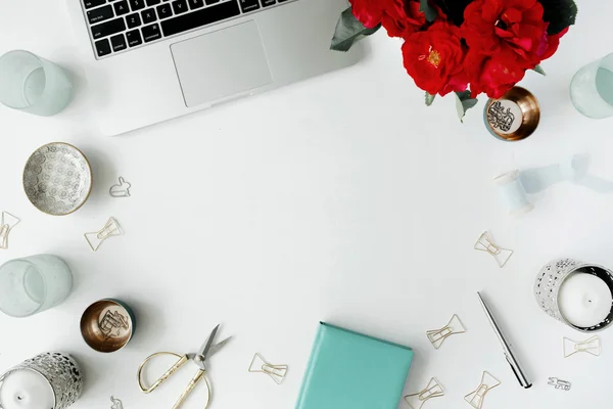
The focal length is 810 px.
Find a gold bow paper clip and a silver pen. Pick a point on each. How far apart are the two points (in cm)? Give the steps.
Gold bow paper clip: pixel (268, 368), depth ~ 98.3 cm
Silver pen: pixel (507, 348), depth ~ 96.6 cm
Difference across the image ~ 28.8 cm
Depth difference = 98.3 - 96.6 = 1.7 cm
Total distance = sqrt(difference across the image**2 + depth difference**2) = sqrt(28.8**2 + 1.7**2) = 28.9 cm
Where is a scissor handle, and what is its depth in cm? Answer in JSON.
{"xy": [164, 375], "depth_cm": 97.6}
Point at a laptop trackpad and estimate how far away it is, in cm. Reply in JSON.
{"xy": [221, 63], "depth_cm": 94.4}
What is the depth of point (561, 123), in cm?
97.6
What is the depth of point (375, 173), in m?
0.977
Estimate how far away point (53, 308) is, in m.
0.980
